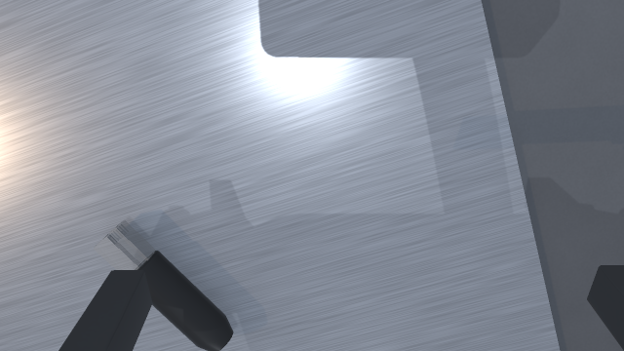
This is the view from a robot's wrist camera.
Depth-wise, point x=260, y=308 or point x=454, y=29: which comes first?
Point x=454, y=29
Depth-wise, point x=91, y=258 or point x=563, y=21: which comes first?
Point x=563, y=21
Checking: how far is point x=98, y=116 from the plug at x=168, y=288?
0.061 meters
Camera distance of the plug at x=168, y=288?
0.153 meters
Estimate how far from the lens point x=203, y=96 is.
0.146 meters
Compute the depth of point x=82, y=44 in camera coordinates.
0.143 meters
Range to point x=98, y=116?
0.150 meters
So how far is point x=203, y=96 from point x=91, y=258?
0.074 meters
